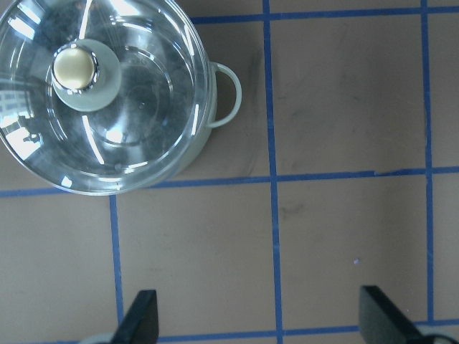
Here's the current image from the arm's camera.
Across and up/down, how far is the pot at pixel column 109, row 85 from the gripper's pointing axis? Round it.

13 cm left and 13 cm up.

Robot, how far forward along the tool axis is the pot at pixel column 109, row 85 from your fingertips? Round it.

17 cm.

